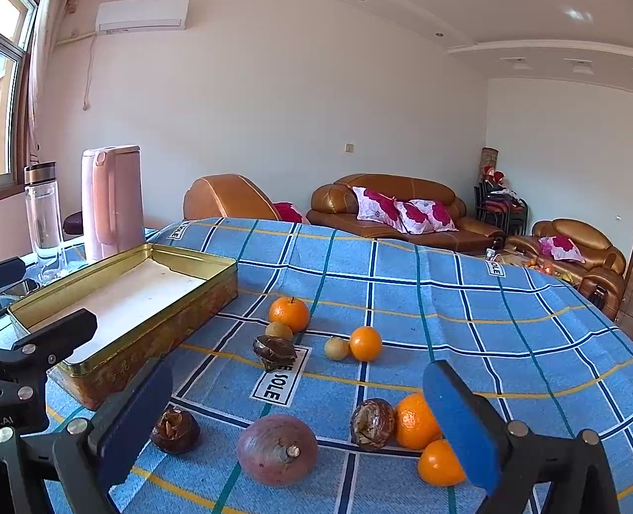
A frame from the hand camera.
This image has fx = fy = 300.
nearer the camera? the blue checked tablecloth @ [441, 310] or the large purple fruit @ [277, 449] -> large purple fruit
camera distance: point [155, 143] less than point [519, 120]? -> yes
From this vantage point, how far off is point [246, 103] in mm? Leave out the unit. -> 2376
